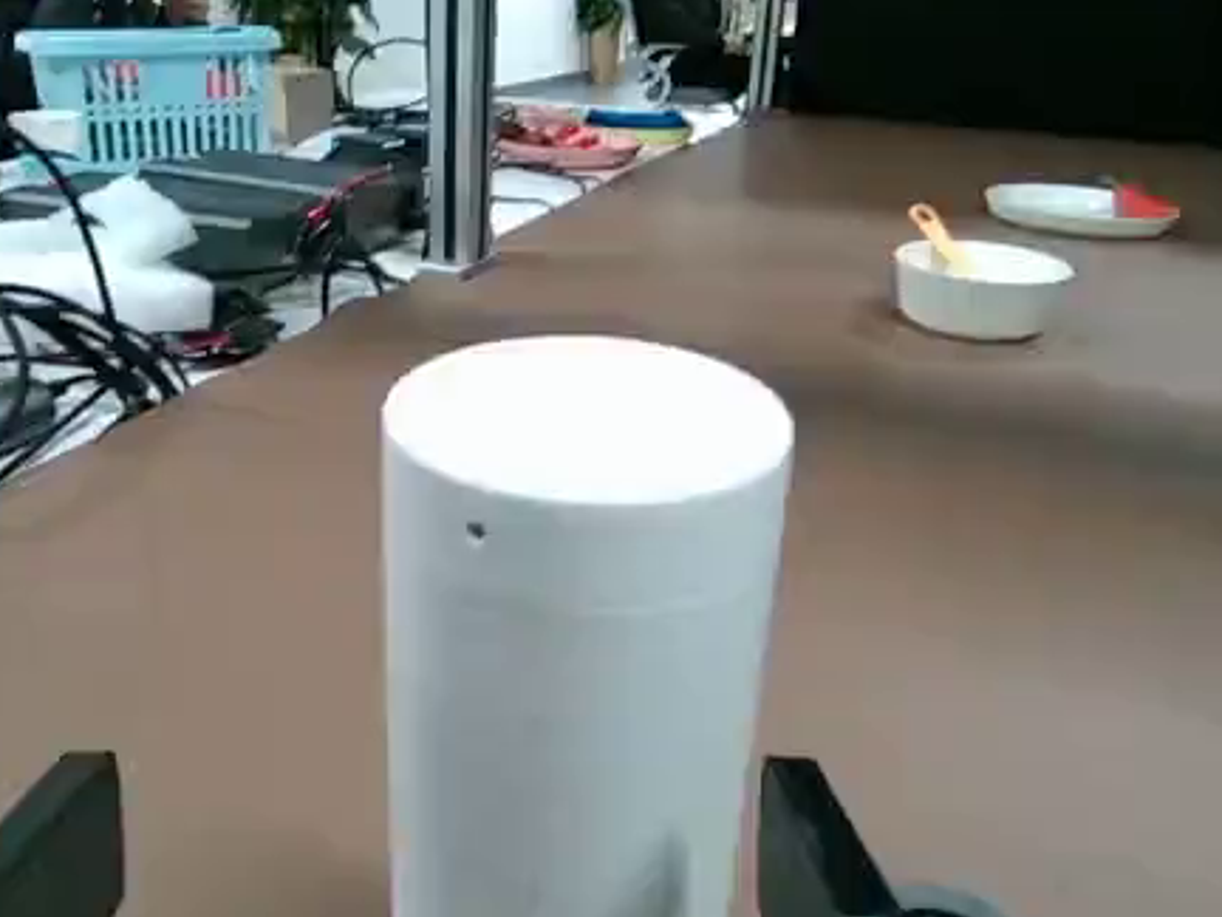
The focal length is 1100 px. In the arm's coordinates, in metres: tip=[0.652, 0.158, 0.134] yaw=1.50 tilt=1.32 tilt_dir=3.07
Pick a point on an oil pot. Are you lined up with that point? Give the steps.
Oil pot: at (584, 680)
Going straight down, the gripper lands at: (448, 770)
Gap right in the image ≈ 0.018 m
Gap up in the image ≈ -0.005 m, ignoring height (the point only appears above the landing spot because of the viewpoint)
Image right, in the arm's axes = (cos(yaw), sin(yaw)) = (cos(1.50), sin(1.50)) = (0.071, 0.997)
Image up, in the arm's axes = (-sin(yaw), cos(yaw)) = (-0.997, 0.071)
Move = gap right × image right + gap up × image up = 0.018 × (0.071, 0.997) + (-0.005) × (-0.997, 0.071) = (0.006, 0.018) m
Goal = tip + move = (0.652, 0.158) + (0.006, 0.018) = (0.658, 0.176) m
Distance to move = √(0.006² + 0.018²) = 0.019 m
Lined up (within 0.02 m)? 0.019 < 0.02, so yes
